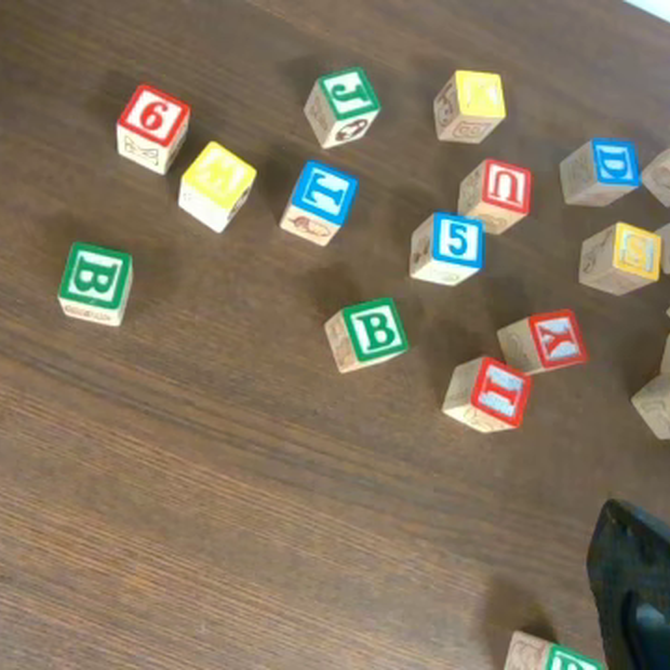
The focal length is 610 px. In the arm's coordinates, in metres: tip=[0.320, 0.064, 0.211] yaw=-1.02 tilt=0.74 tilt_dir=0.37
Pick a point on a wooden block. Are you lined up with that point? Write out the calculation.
Wooden block: pixel (620, 252)
Spot straight below the gripper: (179, 517)
Error right in the image ~ 0.252 m
Error up in the image ~ 0.153 m
Image right, in the arm's axes = (cos(yaw), sin(yaw)) = (cos(-1.02), sin(-1.02)) = (0.523, -0.852)
Image up, in the arm's axes = (-sin(yaw), cos(yaw)) = (0.852, 0.523)
Move = error right * image right + error up * image up = 0.252 * (0.523, -0.852) + 0.153 * (0.852, 0.523) = (0.262, -0.135) m
Target = tip + move = (0.320, 0.064) + (0.262, -0.135) = (0.582, -0.071) m
Distance to move = sqrt(0.262**2 + (-0.135)**2) = 0.295 m
Lined up (within 0.02 m)? 0.295 >= 0.02, so no
